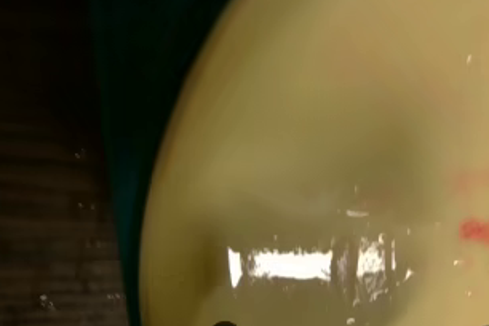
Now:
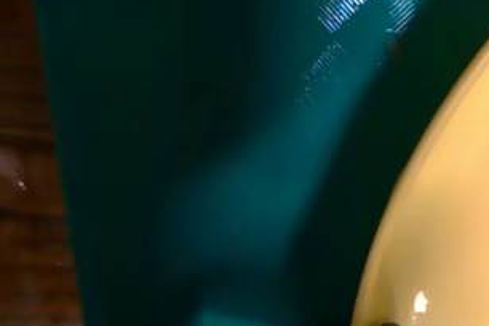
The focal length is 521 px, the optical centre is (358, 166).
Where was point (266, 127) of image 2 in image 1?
out of view
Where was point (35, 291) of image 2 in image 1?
out of view
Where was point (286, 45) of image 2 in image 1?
out of view
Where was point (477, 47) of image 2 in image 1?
out of view
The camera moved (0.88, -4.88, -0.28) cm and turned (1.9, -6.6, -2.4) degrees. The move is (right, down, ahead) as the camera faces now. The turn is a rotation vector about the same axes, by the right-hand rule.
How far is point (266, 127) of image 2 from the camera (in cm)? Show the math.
Same point in image 1: out of view, so can't triangulate
Estimated depth ≈ 8.3 cm
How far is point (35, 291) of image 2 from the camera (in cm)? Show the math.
Same point in image 1: out of view, so can't triangulate
Estimated depth ≈ 9.2 cm
